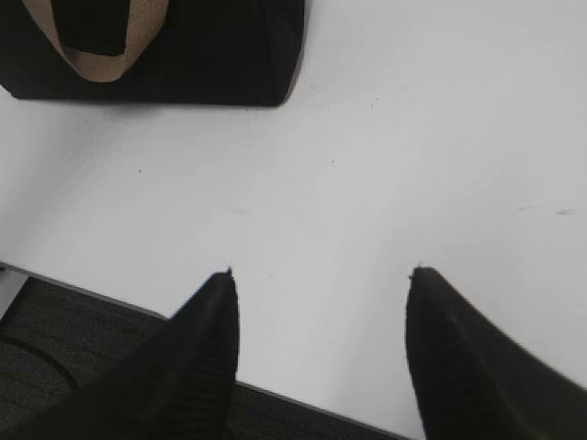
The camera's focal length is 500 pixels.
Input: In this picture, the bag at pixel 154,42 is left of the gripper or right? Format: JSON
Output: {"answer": "left"}
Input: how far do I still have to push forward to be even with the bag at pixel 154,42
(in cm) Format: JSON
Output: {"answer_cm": 29}
